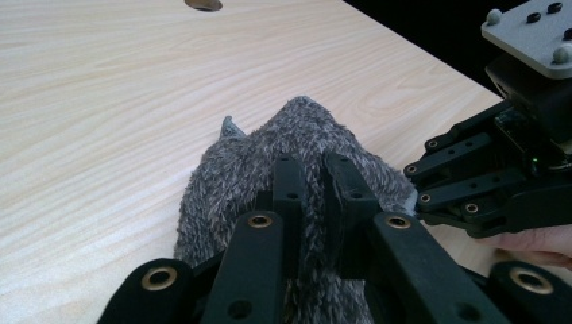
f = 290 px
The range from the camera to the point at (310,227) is 10 cm.
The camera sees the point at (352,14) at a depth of 49 cm.
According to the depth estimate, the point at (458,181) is 17 cm from the camera.
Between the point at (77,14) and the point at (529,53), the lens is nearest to the point at (529,53).
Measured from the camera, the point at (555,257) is 18 cm away.
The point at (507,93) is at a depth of 15 cm.
